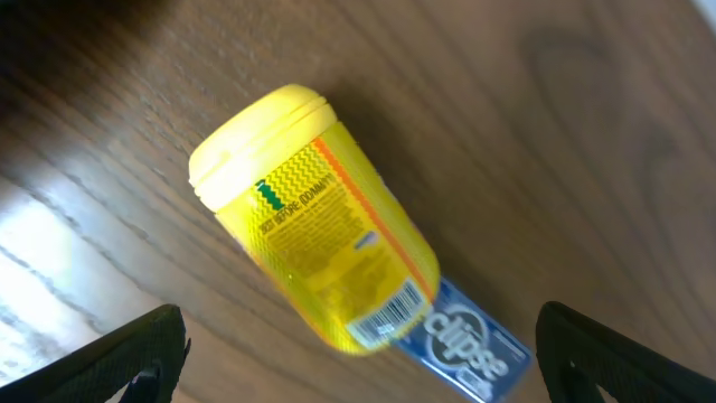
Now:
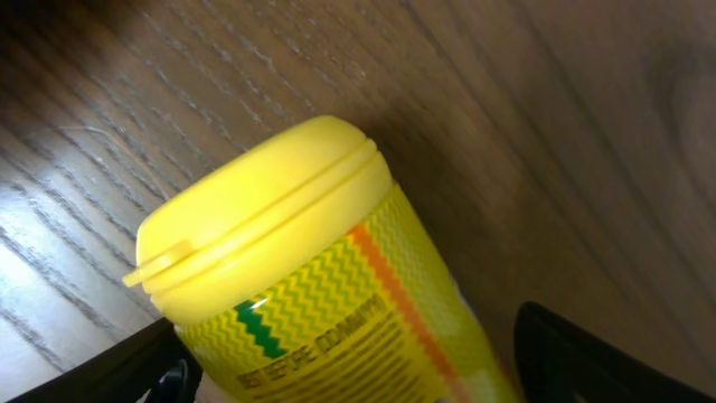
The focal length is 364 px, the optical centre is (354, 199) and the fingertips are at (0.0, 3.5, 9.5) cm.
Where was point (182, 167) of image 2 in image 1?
[197, 130]
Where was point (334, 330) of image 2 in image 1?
[308, 191]
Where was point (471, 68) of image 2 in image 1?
[392, 50]
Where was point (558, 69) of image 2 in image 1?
[453, 47]
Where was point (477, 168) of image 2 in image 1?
[401, 120]
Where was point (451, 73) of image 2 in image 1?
[378, 54]
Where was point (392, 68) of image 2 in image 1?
[337, 54]
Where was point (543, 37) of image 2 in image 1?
[440, 26]
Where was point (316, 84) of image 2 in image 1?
[285, 68]
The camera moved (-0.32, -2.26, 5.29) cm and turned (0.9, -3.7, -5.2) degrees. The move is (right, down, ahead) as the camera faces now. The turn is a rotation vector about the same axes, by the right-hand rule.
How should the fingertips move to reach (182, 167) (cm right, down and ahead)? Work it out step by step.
Match in image 1: (197, 130)
Lens distortion: small
With the camera's turn undone = (197, 130) rotated by (-0.9, 3.7, 5.2) degrees = (231, 125)
Disparity in x = 231 - 182 = 49 px
Pixels from centre = 231 - 354 = -123 px
Depth = (focal length * move right - pixels from centre * move ahead) / disparity = (364 * (-0.32) - (-123) * 5.29) / 49 = (-116.48 - (-650.67)) / 49 = 534.19 / 49 = 10.9 cm
Right of the camera = (x - centre x) * depth / focal length = (182 - 354) * 10.9 / 364 = -5.2 cm
Down from the camera = (y - centre y) * depth / focal length = (167 - 199) * 10.9 / 364 = -1.0 cm
From the fingertips = (right, down, depth) - fingertips = (-5.2, -1.0, 10.9) - (0.0, 3.5, 9.5) = (-5.2, -4.5, 1.4) cm
Is that point where the fingertips would close? no
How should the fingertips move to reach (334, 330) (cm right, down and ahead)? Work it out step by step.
Match in image 1: (308, 191)
Lens distortion: small
With the camera's turn undone = (308, 191) rotated by (-0.9, 3.7, 5.2) degrees = (332, 194)
Disparity in y = 194 - 330 = -136 px
Pixels from centre = 194 - 199 = -5 px
Depth = (focal length * move down - pixels from centre * move ahead) / disparity = (364 * (-2.26) - (-5) * 5.29) / (-136) = (-822.64 - (-26.45)) / (-136) = -796.19 / (-136) = 5.9 cm
Right of the camera = (x - centre x) * depth / focal length = (334 - 354) * 5.9 / 364 = -0.3 cm
Down from the camera = (y - centre y) * depth / focal length = (330 - 199) * 5.9 / 364 = 2.1 cm
From the fingertips = (right, down, depth) - fingertips = (-0.3, 2.1, 5.9) - (0.0, 3.5, 9.5) = (-0.3, -1.4, -3.6) cm
Is that point where the fingertips would close? no
